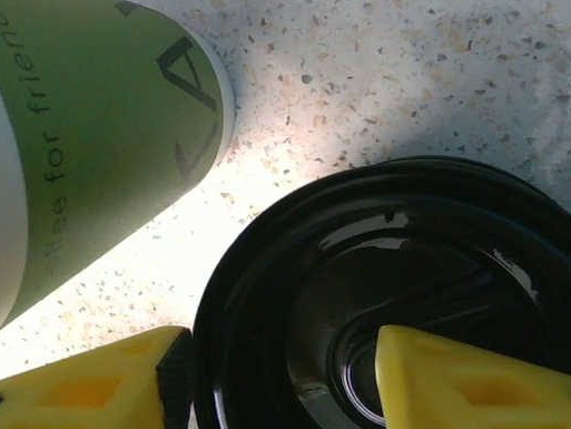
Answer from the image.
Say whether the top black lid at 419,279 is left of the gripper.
No
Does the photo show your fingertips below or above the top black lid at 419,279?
Below
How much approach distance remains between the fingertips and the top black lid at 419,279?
0.006 m
